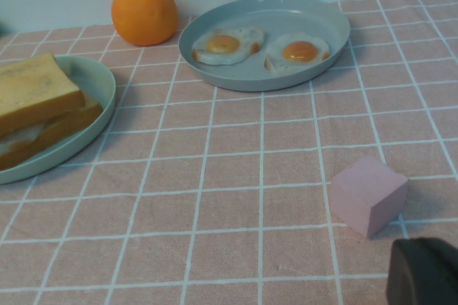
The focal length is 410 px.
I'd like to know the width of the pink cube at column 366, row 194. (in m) 0.047 meters, roughly.
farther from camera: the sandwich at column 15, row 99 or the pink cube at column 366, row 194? Probably the sandwich.
